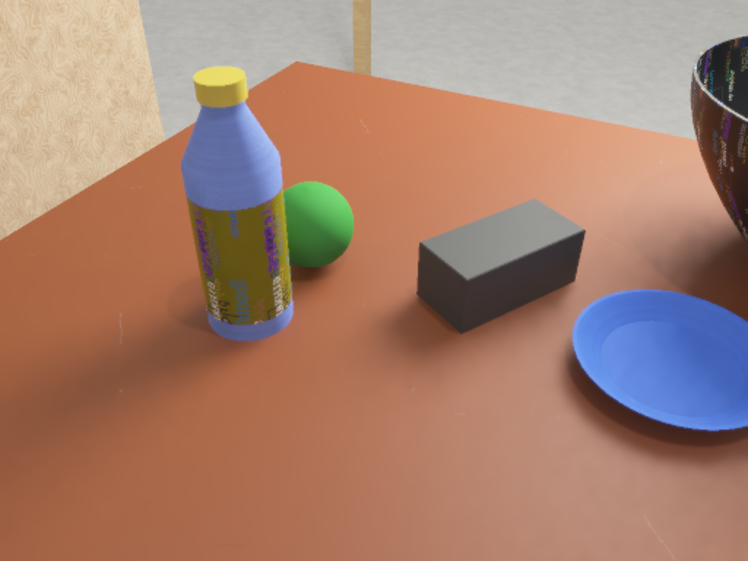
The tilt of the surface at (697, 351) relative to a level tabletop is 0°.
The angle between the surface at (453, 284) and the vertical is 0°.
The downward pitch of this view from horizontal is 37°.
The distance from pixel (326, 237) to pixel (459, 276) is 108mm.
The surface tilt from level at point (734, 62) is 76°.
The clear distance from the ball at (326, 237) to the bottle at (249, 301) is 14mm.
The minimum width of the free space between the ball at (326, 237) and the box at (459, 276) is 60mm.
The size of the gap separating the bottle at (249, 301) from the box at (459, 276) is 93mm.
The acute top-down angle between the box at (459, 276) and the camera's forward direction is 57°.
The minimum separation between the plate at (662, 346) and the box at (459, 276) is 37mm.
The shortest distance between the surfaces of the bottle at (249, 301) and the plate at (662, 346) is 197mm.
